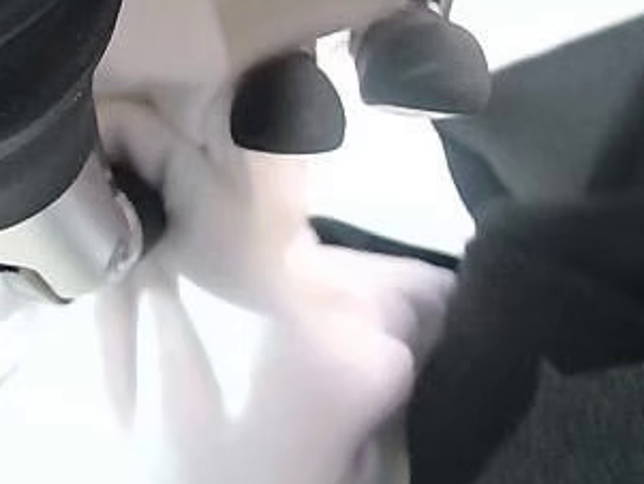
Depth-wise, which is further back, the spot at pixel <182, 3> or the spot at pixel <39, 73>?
The spot at pixel <182, 3> is the more distant one.
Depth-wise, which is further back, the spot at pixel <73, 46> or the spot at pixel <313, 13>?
The spot at pixel <313, 13> is the more distant one.
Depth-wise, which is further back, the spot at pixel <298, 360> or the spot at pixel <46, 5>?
The spot at pixel <298, 360> is the more distant one.
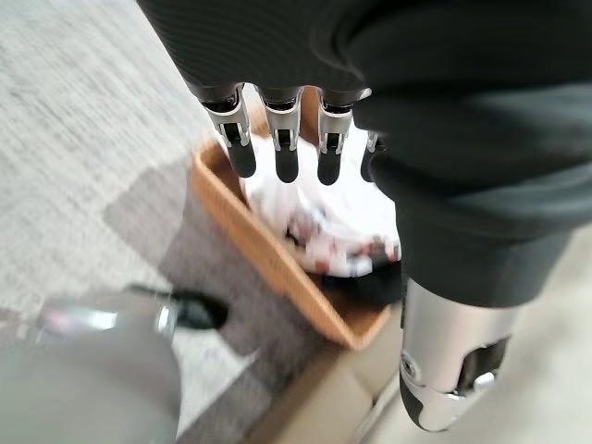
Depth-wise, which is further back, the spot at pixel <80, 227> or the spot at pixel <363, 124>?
The spot at pixel <80, 227> is the more distant one.
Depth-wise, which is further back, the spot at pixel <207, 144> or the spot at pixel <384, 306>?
The spot at pixel <384, 306> is the more distant one.
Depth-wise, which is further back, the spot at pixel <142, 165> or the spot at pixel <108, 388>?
The spot at pixel <142, 165> is the more distant one.
